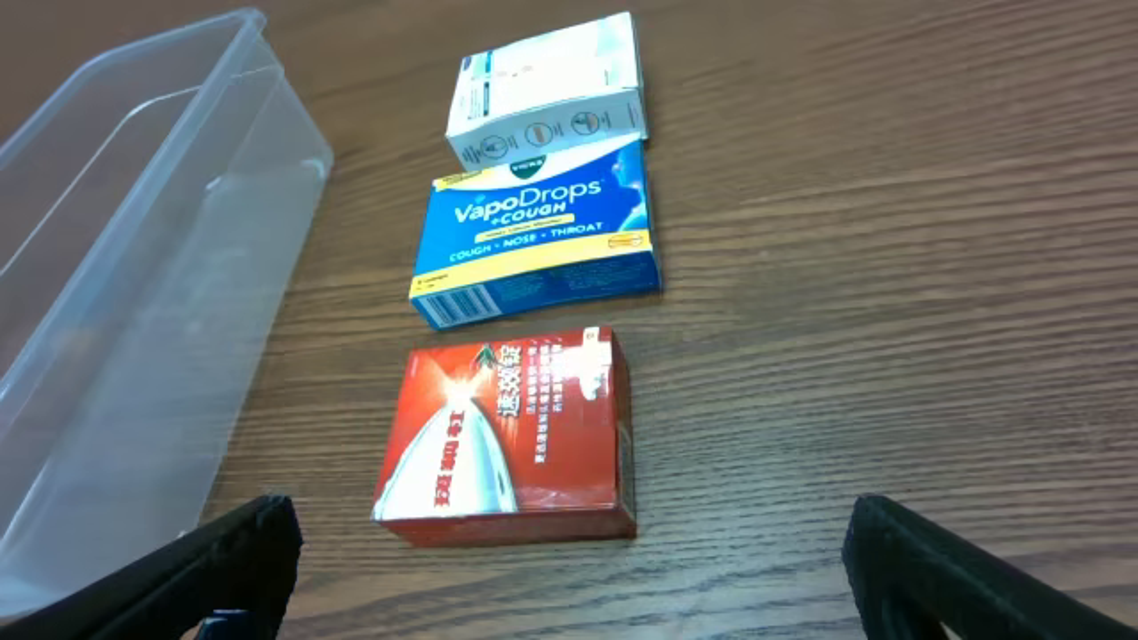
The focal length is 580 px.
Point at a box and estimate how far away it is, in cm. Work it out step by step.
Pixel: (507, 461)
Edges: (494, 344), (505, 542)
Span in the image = √((505 − 494)² + (542 − 344)²) = 198 px
Real span ≈ 7.3 cm
Depth = focal length × real span / span in the image = 580 × 7.3 / 198 = 21.4 cm
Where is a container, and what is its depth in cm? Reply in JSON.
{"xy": [168, 160], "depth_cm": 25.0}
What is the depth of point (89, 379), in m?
0.21
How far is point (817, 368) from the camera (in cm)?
22.0
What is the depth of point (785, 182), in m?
0.28
